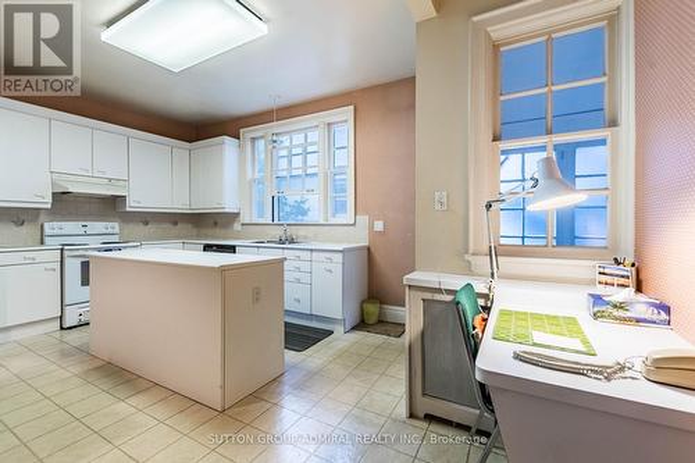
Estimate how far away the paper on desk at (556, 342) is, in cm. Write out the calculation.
Opposite edges: (531, 337), (586, 348)
True size ≈ 18.6 cm
Apparent size = √((586 − 531)² + (348 − 337)²) = 56 px
Focal length ≈ 300 px
Distance from the camera = focal length × true size ÷ apparent size = 300 × 18.6 ÷ 56 = 99.6 cm
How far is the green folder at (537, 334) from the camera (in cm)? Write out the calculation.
Opposite edges: (492, 332), (595, 349)
True size ≈ 38.0 cm
Apparent size = √((595 − 492)² + (349 − 332)²) = 104 px
Distance from the camera = focal length × true size ÷ apparent size = 300 × 38.0 ÷ 104 = 109.6 cm
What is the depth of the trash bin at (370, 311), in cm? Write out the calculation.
Opposite edges: (370, 298), (370, 324)
True size ≈ 30.4 cm
Apparent size = 324 − 298 = 26 px
Distance from the camera = focal length × true size ÷ apparent size = 300 × 30.4 ÷ 26 = 350.8 cm
